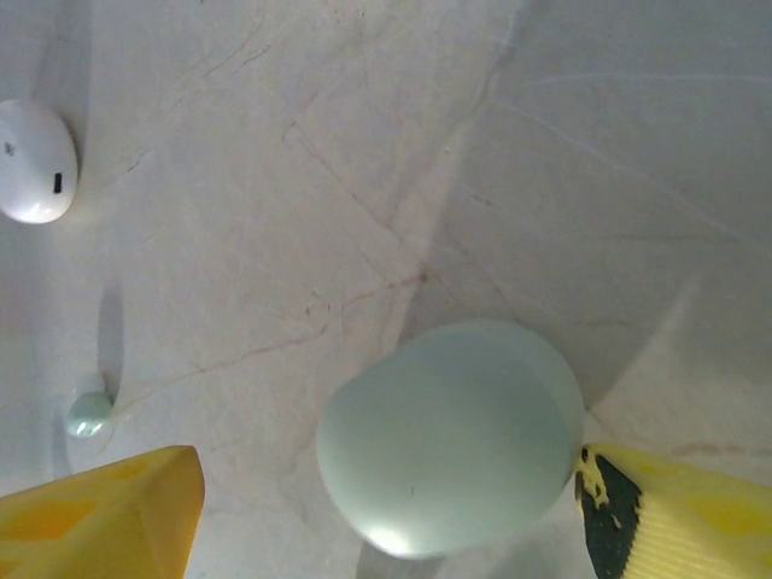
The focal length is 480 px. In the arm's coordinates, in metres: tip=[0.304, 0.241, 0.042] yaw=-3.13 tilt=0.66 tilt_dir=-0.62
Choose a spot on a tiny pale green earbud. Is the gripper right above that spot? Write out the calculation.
Tiny pale green earbud: pixel (91, 414)
Going straight down, the gripper lands at: (396, 463)
Offset right in the image ~ -0.160 m
Offset up in the image ~ -0.025 m, ignoring height (the point only appears above the landing spot because of the viewpoint)
Image right, in the arm's axes = (cos(yaw), sin(yaw)) = (cos(-3.13), sin(-3.13)) = (-1.000, -0.012)
Image up, in the arm's axes = (-sin(yaw), cos(yaw)) = (0.012, -1.000)
Move = offset right * image right + offset up * image up = -0.160 * (-1.000, -0.012) + (-0.025) * (0.012, -1.000) = (0.160, 0.027) m
Goal = tip + move = (0.304, 0.241) + (0.160, 0.027) = (0.464, 0.268) m
Length of the move = sqrt(0.160**2 + 0.027**2) = 0.162 m
Lined up (within 0.02 m)? 0.162 >= 0.02, so no
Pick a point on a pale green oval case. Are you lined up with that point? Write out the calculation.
Pale green oval case: pixel (449, 434)
Going straight down, the gripper lands at: (396, 463)
Offset right in the image ~ 0.012 m
Offset up in the image ~ 0.008 m
Image right, in the arm's axes = (cos(yaw), sin(yaw)) = (cos(-3.13), sin(-3.13)) = (-1.000, -0.012)
Image up, in the arm's axes = (-sin(yaw), cos(yaw)) = (0.012, -1.000)
Move = offset right * image right + offset up * image up = 0.012 * (-1.000, -0.012) + 0.008 * (0.012, -1.000) = (-0.012, -0.008) m
Goal = tip + move = (0.304, 0.241) + (-0.012, -0.008) = (0.292, 0.233) m
Length of the move = sqrt((-0.012)**2 + (-0.008)**2) = 0.014 m
Lined up (within 0.02 m)? 0.014 < 0.02, so yes
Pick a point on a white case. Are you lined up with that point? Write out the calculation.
White case: pixel (36, 161)
Going straight down, the gripper lands at: (396, 463)
Offset right in the image ~ -0.164 m
Offset up in the image ~ 0.078 m
Image right, in the arm's axes = (cos(yaw), sin(yaw)) = (cos(-3.13), sin(-3.13)) = (-1.000, -0.012)
Image up, in the arm's axes = (-sin(yaw), cos(yaw)) = (0.012, -1.000)
Move = offset right * image right + offset up * image up = -0.164 * (-1.000, -0.012) + 0.078 * (0.012, -1.000) = (0.165, -0.076) m
Goal = tip + move = (0.304, 0.241) + (0.165, -0.076) = (0.469, 0.165) m
Length of the move = sqrt(0.165**2 + (-0.076)**2) = 0.182 m
Lined up (within 0.02 m)? 0.182 >= 0.02, so no
